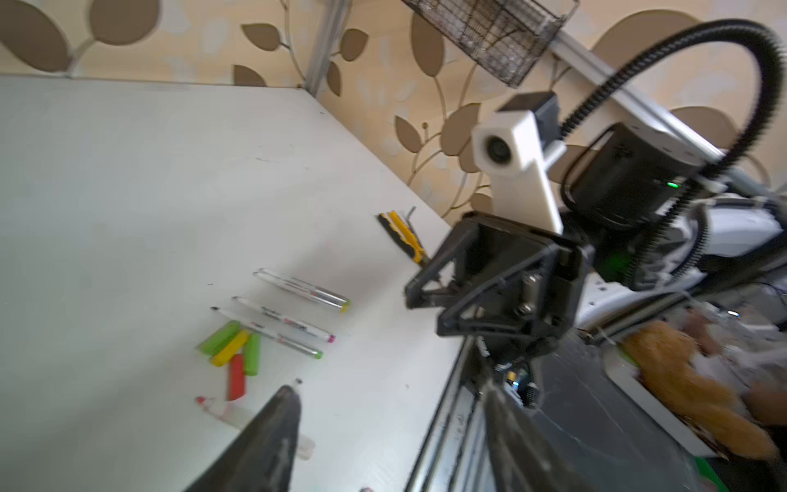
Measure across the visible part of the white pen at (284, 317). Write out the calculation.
True span: about 13.2 cm
Edges: (235, 296), (334, 339)
Span in the image = sqrt((334 - 235)^2 + (339 - 296)^2) = 108 px
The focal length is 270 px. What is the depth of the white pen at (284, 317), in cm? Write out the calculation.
Distance = focal length * true span / span in the image = 270 * 13.2 / 108 = 33.0 cm
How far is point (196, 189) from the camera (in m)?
0.402
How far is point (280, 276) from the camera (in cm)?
38.3
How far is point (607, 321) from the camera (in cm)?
68.1
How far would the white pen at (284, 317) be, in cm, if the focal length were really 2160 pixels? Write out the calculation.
Distance = focal length * true span / span in the image = 2160 * 13.2 / 108 = 264.0 cm
